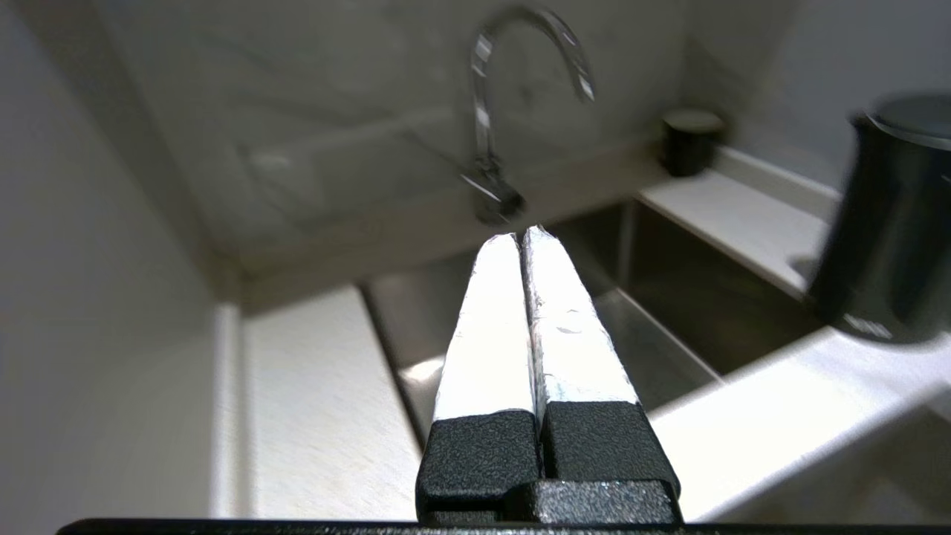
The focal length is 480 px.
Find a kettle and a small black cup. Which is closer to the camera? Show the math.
Kettle: at (880, 290), depth: about 49.4 cm
Small black cup: at (695, 127), depth: about 80.9 cm
Compare the depths: 49.4 < 80.9
Closer to the camera: kettle
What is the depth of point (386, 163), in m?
0.758
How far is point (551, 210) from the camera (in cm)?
83.1
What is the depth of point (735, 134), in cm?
83.1
